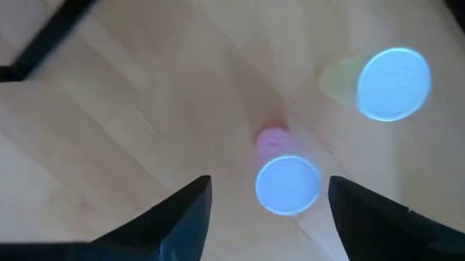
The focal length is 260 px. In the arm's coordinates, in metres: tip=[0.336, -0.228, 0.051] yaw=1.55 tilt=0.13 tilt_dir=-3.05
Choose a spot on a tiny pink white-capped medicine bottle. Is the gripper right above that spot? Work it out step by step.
Tiny pink white-capped medicine bottle: pixel (287, 184)
Where the gripper would land: (272, 188)
Offset right in the picture: about 0.006 m
Offset up in the picture: about 0.003 m
Picture right, in the arm's axes = (cos(yaw), sin(yaw)) = (cos(1.55), sin(1.55)) = (0.021, 1.000)
Picture up, in the arm's axes = (-sin(yaw), cos(yaw)) = (-1.000, 0.021)
Move = offset right * picture right + offset up * picture up = 0.006 * (0.021, 1.000) + 0.003 * (-1.000, 0.021) = (-0.003, 0.006) m
Target = tip + move = (0.336, -0.228) + (-0.003, 0.006) = (0.333, -0.222) m
Distance to move = sqrt((-0.003)^2 + 0.006^2) = 0.007 m
Lined up (within 0.02 m)? 0.007 < 0.02, so yes
